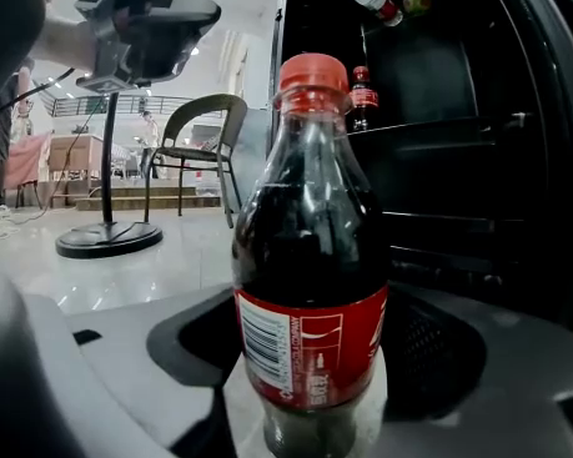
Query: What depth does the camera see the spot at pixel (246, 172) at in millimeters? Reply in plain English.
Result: The distance between the camera and the spot at pixel (246, 172) comes out to 1380 millimeters.
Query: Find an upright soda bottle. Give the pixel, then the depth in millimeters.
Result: (311, 253), 56 millimeters
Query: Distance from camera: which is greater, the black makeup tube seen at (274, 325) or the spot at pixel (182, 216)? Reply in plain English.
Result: I don't see a black makeup tube.
